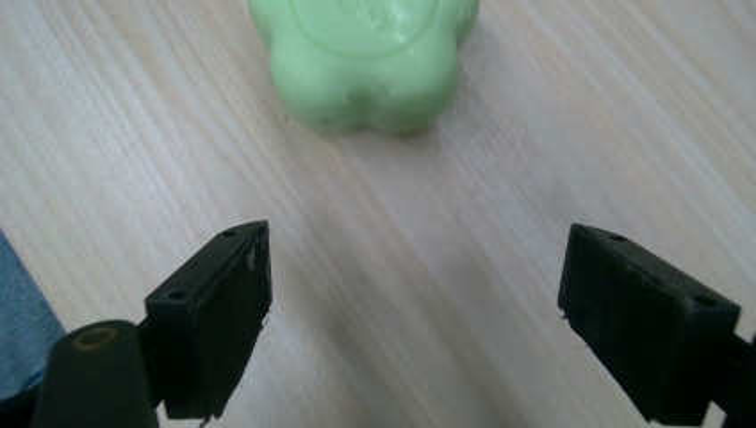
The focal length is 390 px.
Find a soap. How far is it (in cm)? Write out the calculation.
Location: (366, 54)
Endpoints: (270, 66), (457, 66)
Size in pixels = 457 − 270 = 187 px
Physical size ≈ 4.8 cm
Depth = focal length × physical size ÷ size in pixels = 390 × 4.8 ÷ 187 = 10.0 cm
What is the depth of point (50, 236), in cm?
12.6
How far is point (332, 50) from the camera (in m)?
0.095
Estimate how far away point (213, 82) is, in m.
0.131
